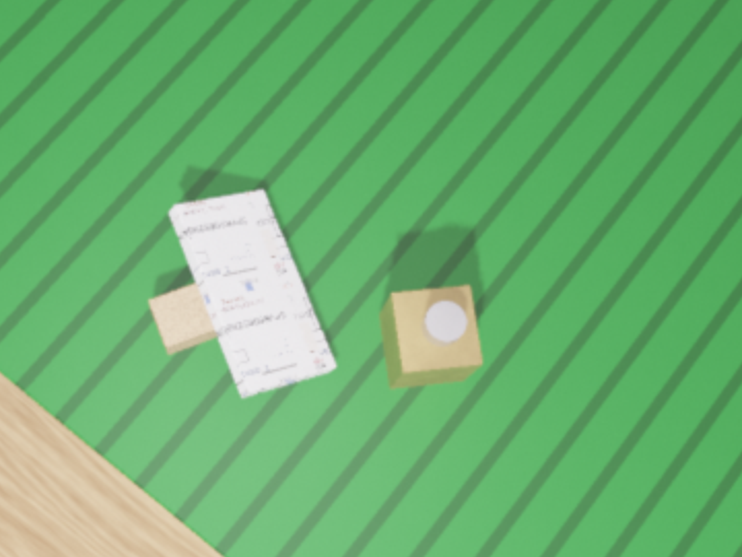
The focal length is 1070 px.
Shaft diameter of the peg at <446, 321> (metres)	0.033
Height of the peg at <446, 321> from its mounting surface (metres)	0.019
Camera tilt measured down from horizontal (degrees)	72
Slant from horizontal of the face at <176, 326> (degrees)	0
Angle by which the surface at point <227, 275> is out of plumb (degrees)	65
